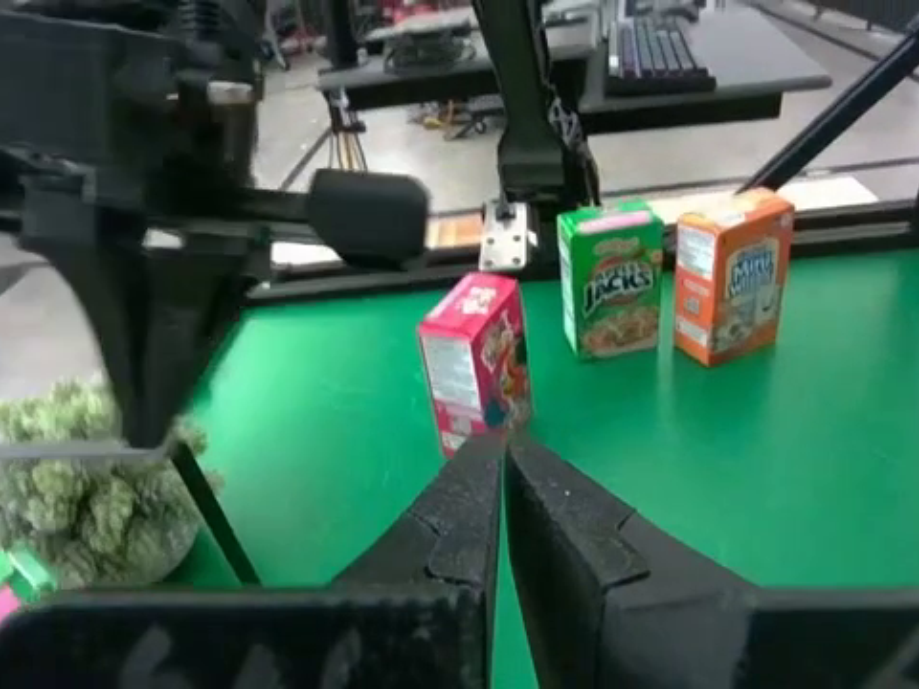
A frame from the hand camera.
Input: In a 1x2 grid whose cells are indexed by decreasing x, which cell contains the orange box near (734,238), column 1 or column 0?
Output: Column 0.
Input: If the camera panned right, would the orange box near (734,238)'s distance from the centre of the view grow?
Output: No.
